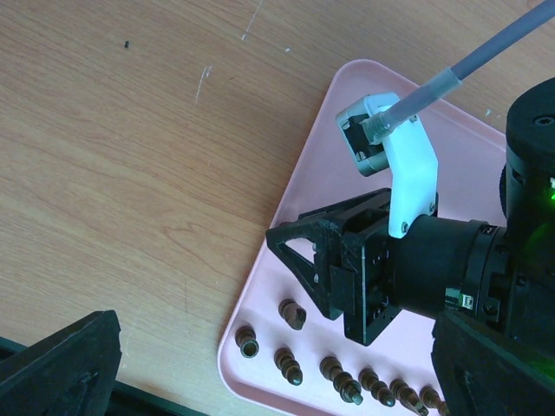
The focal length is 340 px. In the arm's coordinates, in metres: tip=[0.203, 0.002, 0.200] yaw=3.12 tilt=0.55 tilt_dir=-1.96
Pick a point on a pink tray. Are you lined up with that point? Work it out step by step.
Pink tray: pixel (469, 147)
Where the gripper would land: (227, 269)
Gap right in the image ≈ 0.235 m
Gap up in the image ≈ 0.113 m
Image right, in the arm's axes = (cos(yaw), sin(yaw)) = (cos(3.12), sin(3.12)) = (-1.000, 0.022)
Image up, in the arm's axes = (-sin(yaw), cos(yaw)) = (-0.022, -1.000)
Move = gap right × image right + gap up × image up = 0.235 × (-1.000, 0.022) + 0.113 × (-0.022, -1.000) = (-0.237, -0.108) m
New position = tip + move = (0.203, 0.002) + (-0.237, -0.108) = (-0.034, -0.106) m
Length of the move = √((-0.237)² + (-0.108)²) = 0.260 m
Lined up (within 0.02 m)? 0.260 ≥ 0.02, so no
